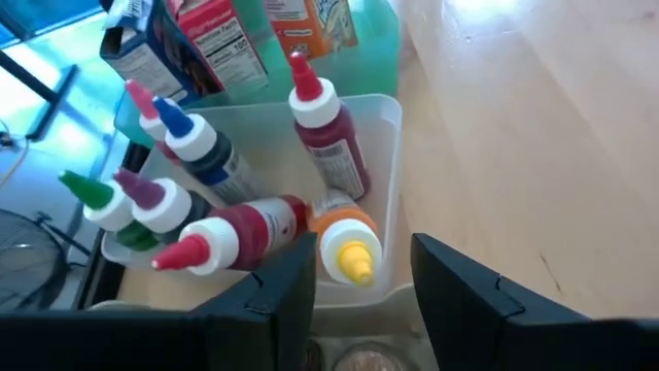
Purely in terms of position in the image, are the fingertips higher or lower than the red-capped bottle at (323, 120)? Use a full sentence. The fingertips are lower in the image.
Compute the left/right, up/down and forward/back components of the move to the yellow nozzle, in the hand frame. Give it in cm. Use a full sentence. I can touch the yellow nozzle with my fingertips by moving 0.1 centimeters to the left, 1.7 centimeters down and 1.9 centimeters forward.
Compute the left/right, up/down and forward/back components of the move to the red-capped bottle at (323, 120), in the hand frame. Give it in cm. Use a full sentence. I can touch the red-capped bottle at (323, 120) with my fingertips by moving 1.5 centimeters to the left, 2.8 centimeters up and 9.2 centimeters forward.
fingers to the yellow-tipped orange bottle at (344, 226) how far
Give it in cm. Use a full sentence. Distance from the claw tips to the yellow-tipped orange bottle at (344, 226) is estimated at 4.2 centimeters.
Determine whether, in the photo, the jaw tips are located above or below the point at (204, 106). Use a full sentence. In the photo, the jaw tips are below the point at (204, 106).
